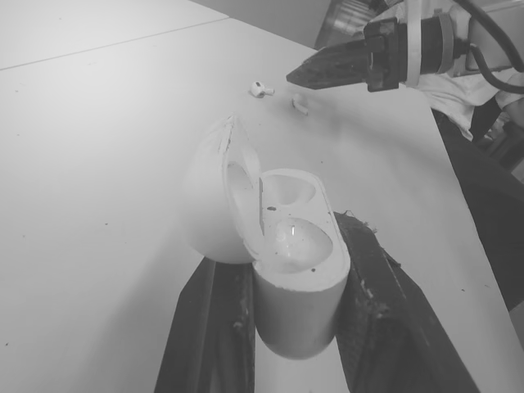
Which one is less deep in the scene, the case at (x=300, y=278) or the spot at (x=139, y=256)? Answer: The case at (x=300, y=278).
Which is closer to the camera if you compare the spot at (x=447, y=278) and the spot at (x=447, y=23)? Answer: The spot at (x=447, y=278).
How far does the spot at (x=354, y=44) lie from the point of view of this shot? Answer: 11.3 inches.
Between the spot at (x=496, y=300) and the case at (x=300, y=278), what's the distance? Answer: 8.5 inches.
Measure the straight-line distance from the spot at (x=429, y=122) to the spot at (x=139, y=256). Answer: 17.1 inches.
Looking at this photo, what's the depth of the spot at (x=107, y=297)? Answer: 5.3 inches.
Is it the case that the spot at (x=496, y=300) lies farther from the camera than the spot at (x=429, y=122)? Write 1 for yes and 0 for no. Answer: 0
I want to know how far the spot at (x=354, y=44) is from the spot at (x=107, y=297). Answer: 10.9 inches.
